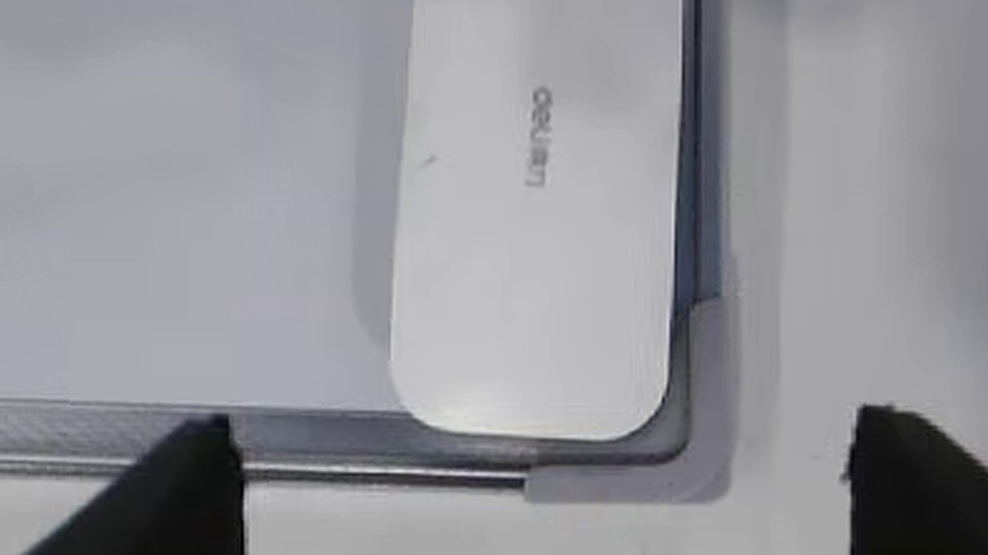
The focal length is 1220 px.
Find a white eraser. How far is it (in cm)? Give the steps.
Pixel: (533, 267)
Opposite edges: (404, 147), (677, 164)
Apparent size = √((677 − 404)² + (164 − 147)²) = 274 px
Real size ≈ 6.0 cm
Distance = focal length × real size ÷ apparent size = 1220 × 6.0 ÷ 274 = 26.7 cm
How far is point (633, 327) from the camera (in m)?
0.262
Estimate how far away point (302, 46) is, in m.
0.308
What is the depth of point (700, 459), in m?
0.278
